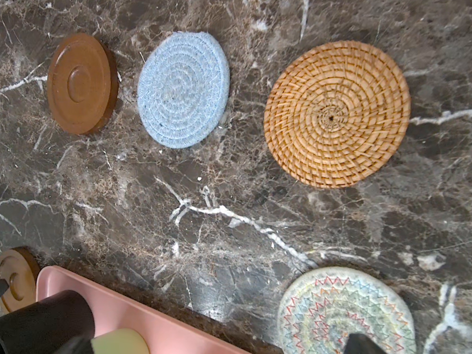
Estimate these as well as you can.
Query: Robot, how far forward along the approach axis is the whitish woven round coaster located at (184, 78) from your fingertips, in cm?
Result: 22.0 centimeters
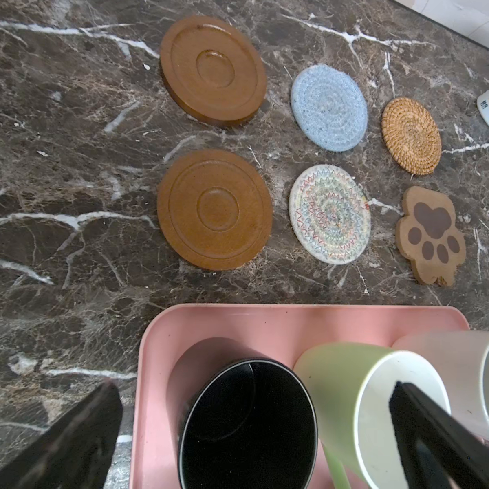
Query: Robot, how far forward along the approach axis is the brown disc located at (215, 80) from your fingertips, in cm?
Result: 25.9 centimeters
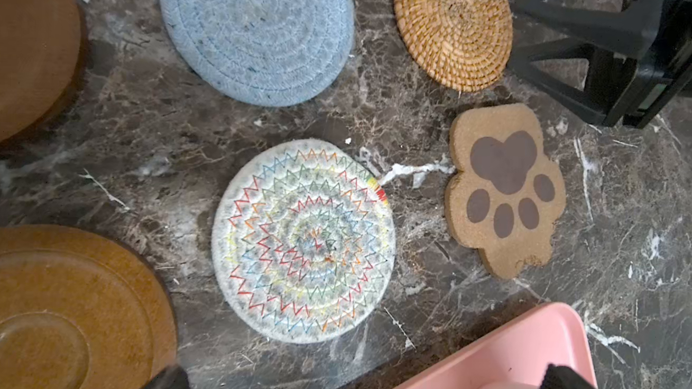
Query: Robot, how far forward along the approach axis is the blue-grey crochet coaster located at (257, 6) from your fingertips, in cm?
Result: 15.7 centimeters
